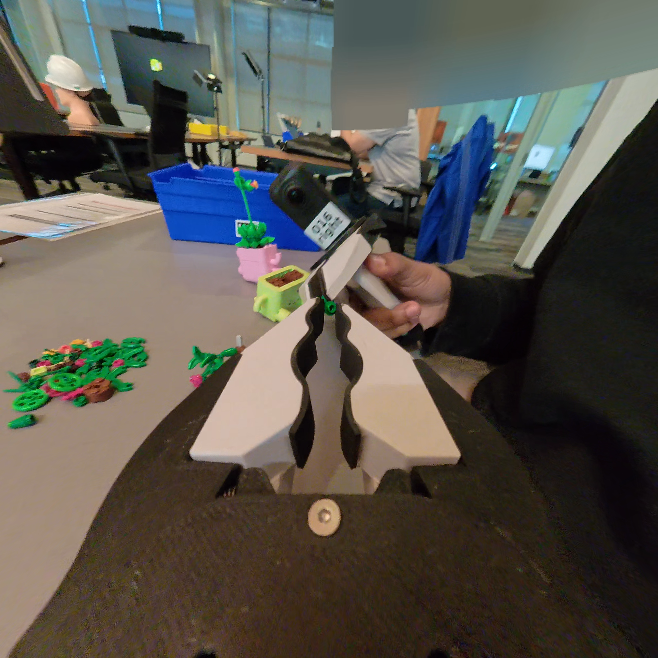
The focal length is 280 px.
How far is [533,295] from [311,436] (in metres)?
0.298

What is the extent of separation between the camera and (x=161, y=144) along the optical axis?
73.35 inches

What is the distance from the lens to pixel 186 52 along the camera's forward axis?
4.445 meters

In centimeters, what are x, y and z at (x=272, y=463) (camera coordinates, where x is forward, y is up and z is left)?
(6.7, -3.3, 1.4)

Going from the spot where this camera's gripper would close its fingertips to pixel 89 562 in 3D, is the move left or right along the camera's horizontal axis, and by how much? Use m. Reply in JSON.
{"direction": "left", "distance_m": 0.041}

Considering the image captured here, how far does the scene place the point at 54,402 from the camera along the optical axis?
199 mm

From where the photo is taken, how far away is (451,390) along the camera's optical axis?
0.269 ft

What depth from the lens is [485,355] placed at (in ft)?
1.064

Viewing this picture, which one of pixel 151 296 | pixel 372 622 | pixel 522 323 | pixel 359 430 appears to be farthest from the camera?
pixel 151 296

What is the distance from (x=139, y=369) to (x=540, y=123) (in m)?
4.329

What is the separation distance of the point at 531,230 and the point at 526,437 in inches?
125.58

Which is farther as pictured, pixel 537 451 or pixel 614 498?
pixel 537 451

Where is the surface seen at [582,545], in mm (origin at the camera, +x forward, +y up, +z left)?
(156, -123, -143)

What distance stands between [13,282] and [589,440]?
562 millimetres

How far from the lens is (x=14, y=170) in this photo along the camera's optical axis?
5.744 ft

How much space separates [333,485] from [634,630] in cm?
15.1

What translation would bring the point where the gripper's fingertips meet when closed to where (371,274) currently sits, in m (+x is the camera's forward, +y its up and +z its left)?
(0.057, 0.027, -0.032)

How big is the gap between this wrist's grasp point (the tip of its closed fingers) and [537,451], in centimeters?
19.2

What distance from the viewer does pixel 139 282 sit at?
0.354 m

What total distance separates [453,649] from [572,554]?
0.189 m

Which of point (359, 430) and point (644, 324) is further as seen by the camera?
point (644, 324)

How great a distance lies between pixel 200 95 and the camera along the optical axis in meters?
4.515

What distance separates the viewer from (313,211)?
0.271 metres

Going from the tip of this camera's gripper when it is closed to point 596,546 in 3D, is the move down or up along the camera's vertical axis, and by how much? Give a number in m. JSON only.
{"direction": "down", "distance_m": 0.135}

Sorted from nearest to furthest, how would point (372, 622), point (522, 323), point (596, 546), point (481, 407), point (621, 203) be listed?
1. point (372, 622)
2. point (596, 546)
3. point (621, 203)
4. point (481, 407)
5. point (522, 323)

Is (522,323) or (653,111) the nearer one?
(653,111)

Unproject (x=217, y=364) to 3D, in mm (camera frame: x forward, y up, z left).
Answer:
(216, -27, 88)
